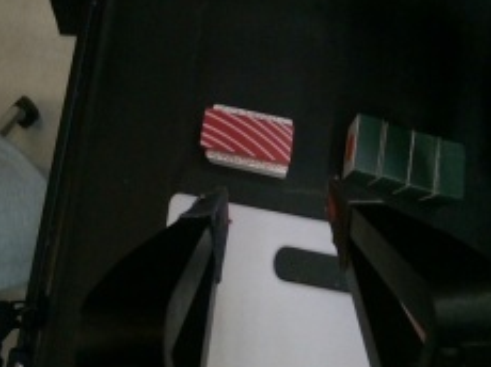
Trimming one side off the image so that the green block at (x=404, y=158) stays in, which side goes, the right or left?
Left.
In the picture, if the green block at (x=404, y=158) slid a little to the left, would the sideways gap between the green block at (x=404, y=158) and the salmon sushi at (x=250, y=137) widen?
No.
